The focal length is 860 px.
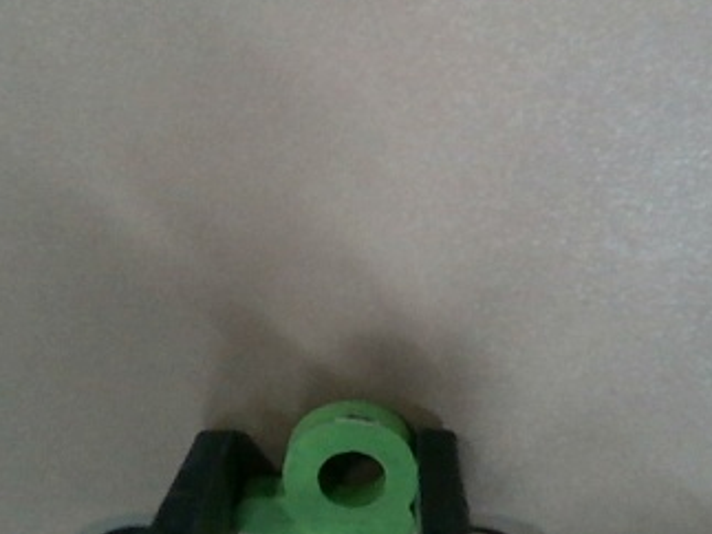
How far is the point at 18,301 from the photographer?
15.1 cm

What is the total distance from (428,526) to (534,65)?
7.5cm

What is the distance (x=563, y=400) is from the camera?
0.509 ft

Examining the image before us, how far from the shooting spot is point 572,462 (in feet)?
0.519

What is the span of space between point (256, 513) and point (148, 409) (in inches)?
1.04

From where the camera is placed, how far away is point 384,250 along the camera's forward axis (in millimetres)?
148

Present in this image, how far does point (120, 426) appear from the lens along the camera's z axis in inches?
6.19

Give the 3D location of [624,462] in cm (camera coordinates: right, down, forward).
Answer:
(4.9, 3.5, 15.8)

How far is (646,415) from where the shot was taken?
15.6 cm

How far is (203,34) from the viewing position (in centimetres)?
13.9

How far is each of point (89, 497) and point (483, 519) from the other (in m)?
0.072

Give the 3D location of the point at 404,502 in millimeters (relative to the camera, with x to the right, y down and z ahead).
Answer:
(8, 39, 149)

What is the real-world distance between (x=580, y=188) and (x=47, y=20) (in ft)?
0.307

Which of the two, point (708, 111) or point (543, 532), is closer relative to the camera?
point (708, 111)

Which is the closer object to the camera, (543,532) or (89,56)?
(89,56)

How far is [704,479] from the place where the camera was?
15.9cm

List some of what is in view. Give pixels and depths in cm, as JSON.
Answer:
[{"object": "green letter", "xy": [342, 475], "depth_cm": 15.7}]
